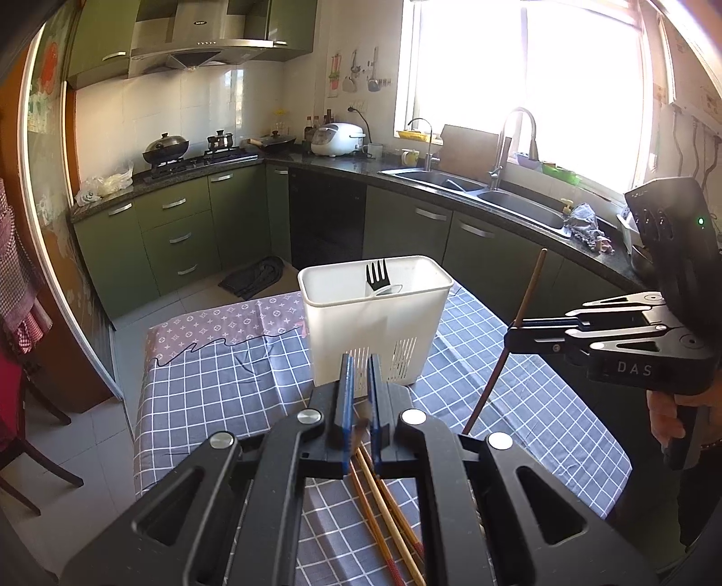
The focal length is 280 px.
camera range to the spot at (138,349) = 118.3 centimeters
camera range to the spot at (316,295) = 27.8 centimeters
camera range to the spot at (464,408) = 31.5 centimeters
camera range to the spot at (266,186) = 166.4 centimeters
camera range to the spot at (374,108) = 148.3 centimeters
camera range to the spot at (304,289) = 23.7 centimeters
